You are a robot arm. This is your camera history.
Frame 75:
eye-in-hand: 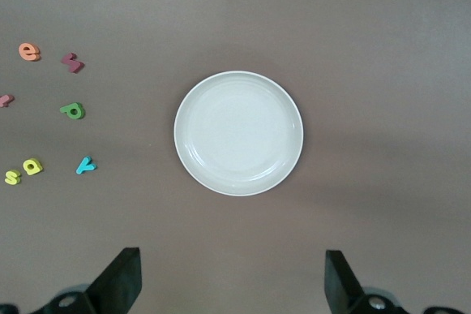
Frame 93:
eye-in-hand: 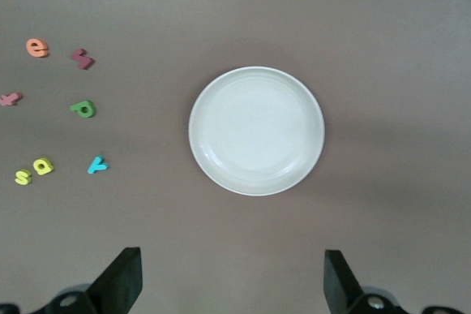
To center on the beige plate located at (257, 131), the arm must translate right.
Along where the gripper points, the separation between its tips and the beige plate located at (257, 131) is 32.5 cm.
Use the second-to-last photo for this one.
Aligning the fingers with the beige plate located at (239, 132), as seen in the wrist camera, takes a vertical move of 3.7 cm up.
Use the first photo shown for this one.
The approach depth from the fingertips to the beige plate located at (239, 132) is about 34.4 cm.
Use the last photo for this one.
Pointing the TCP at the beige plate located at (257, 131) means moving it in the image up.
